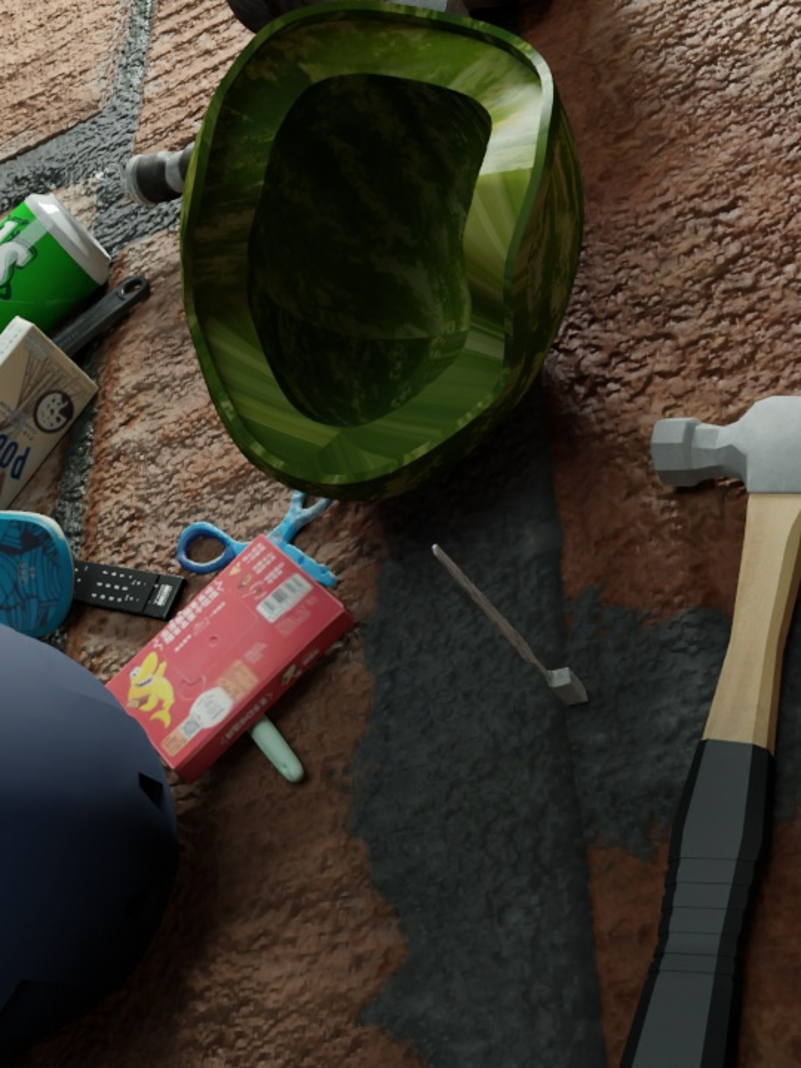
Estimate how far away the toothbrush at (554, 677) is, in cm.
61.3
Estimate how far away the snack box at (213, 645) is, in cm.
78.7
